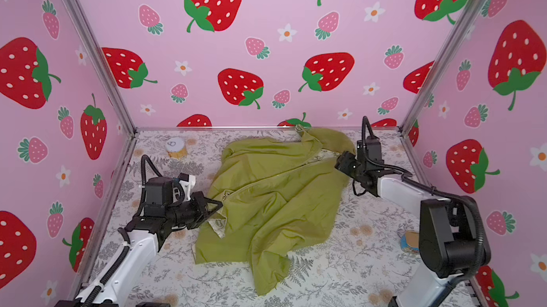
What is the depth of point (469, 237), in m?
0.51
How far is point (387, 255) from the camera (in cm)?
89.8
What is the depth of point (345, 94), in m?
1.15
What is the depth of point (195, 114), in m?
1.22
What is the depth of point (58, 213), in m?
0.82
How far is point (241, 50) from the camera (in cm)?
100.2
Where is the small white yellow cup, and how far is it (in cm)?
(175, 148), 110.6 cm
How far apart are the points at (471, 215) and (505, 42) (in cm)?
57.3
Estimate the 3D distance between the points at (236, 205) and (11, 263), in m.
0.56
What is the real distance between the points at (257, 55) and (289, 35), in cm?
13.1
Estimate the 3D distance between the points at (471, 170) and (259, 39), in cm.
79.7
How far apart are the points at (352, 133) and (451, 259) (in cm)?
80.0
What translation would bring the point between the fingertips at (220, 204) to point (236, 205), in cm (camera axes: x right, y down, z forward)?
4.3, 1.1, 4.6
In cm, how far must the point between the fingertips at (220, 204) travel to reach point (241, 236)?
14.7
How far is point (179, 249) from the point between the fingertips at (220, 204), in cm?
22.4
